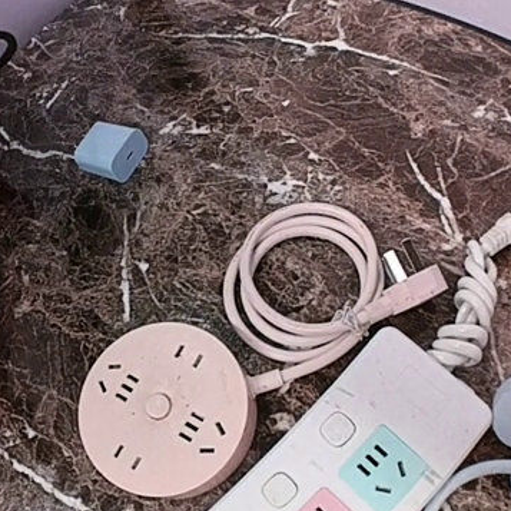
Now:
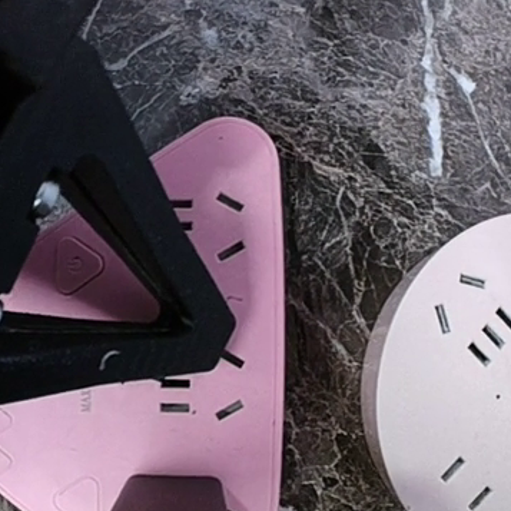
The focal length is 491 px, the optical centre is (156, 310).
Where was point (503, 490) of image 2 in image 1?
[147, 457]
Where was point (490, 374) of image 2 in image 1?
[128, 404]
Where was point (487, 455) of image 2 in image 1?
[134, 442]
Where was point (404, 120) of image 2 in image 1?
[111, 298]
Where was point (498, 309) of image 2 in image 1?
[128, 375]
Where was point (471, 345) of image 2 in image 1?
[117, 394]
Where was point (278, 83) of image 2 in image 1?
[54, 297]
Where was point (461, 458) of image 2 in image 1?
[122, 445]
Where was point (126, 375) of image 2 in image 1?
moved
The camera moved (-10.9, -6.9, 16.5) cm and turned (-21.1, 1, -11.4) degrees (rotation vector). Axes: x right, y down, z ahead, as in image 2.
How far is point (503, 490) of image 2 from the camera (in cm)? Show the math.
Same point in image 1: (147, 457)
Lens distortion: too large to triangulate
Depth ≈ 10.3 cm
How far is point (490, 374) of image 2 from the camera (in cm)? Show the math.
Same point in image 1: (128, 404)
Lens distortion: too large to triangulate
Depth ≈ 10.8 cm
